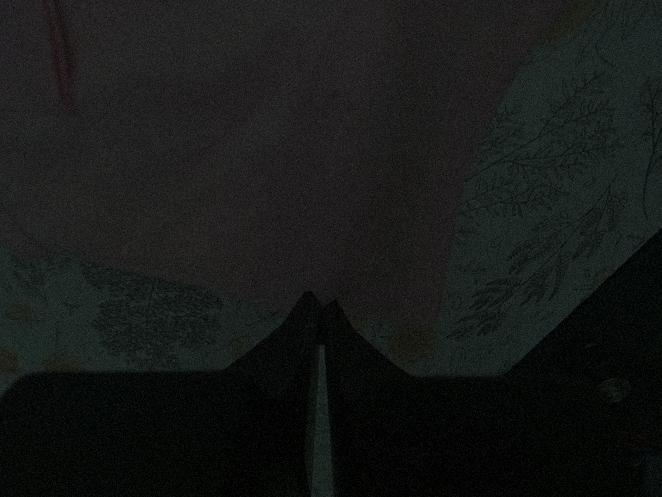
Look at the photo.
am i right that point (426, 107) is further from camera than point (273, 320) No.
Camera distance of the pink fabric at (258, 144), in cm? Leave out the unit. 18.0
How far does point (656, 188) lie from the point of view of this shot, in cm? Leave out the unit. 18.3
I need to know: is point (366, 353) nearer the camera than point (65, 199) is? Yes.
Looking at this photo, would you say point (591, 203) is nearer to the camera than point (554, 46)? No.
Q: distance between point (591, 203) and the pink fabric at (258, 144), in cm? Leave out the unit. 15.7
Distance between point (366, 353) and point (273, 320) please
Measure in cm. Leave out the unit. 14.6
